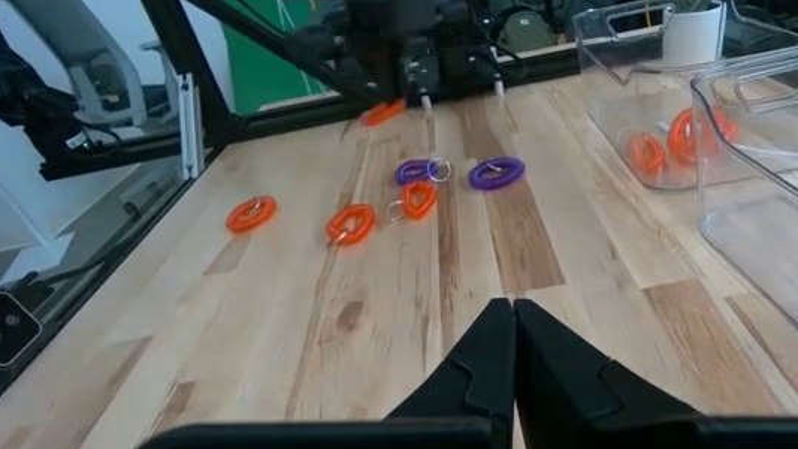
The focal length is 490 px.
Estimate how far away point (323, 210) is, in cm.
50.3
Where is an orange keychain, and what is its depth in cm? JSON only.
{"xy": [345, 234], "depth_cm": 43.9}
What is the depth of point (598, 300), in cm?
31.9
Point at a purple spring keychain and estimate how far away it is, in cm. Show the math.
Location: (498, 171)
Edge pixels: (469, 173), (522, 173)
Size in pixels = 522 - 469 = 53 px
Physical size ≈ 5.5 cm
Depth = focal length × physical size / size in pixels = 490 × 5.5 / 53 = 50.8 cm
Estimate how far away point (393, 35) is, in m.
0.434
